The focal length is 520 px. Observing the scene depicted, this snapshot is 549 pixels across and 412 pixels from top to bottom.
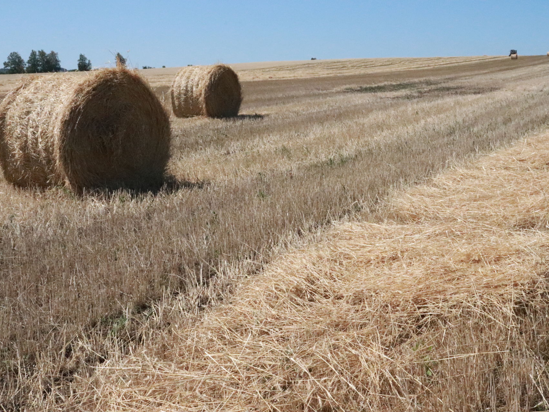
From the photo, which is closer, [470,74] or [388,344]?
[388,344]

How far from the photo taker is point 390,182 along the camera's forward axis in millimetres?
6690

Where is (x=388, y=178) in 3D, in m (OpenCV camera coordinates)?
(1.49, -0.36, 6.82)

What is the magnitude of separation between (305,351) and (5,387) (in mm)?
1604

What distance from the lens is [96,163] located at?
23.1 ft

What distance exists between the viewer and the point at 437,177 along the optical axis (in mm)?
6772

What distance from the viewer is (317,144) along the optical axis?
10057 mm

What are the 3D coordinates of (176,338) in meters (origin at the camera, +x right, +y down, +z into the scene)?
(-0.59, 0.79, 3.15)

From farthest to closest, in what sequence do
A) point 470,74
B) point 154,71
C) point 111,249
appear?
point 154,71, point 470,74, point 111,249

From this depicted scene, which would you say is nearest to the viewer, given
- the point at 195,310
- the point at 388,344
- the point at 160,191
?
the point at 388,344

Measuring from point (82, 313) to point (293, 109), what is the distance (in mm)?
13664

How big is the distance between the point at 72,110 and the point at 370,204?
386 centimetres

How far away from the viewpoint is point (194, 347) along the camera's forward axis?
3012 mm

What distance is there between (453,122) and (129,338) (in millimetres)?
10276

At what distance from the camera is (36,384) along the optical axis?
9.04 ft

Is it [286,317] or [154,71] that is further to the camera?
[154,71]

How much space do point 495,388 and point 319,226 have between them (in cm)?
279

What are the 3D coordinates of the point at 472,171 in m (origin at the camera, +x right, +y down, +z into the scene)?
(2.64, -0.47, 6.94)

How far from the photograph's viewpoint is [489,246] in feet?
13.4

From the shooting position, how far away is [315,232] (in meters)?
5.04

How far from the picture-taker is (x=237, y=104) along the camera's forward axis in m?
15.7

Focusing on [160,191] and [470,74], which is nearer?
[160,191]

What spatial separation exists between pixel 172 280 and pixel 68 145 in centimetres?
344
